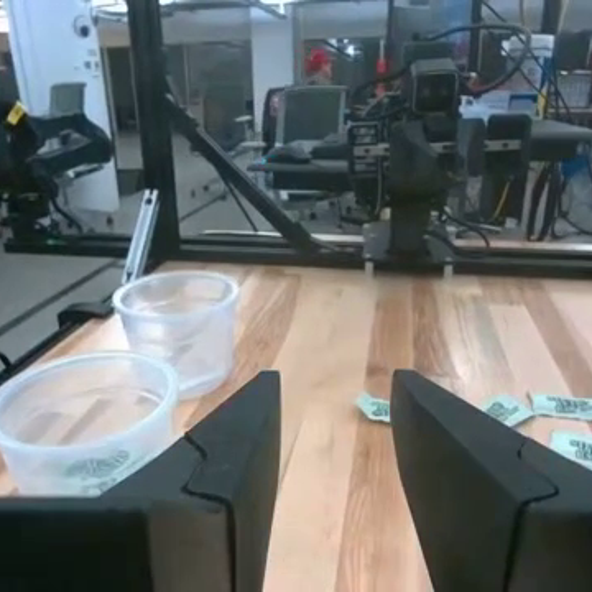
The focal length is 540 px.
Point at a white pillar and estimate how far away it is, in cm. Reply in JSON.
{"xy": [275, 48], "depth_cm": 385.1}
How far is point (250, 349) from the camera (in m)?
0.541
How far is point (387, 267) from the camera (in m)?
0.744
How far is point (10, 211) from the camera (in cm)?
85.8
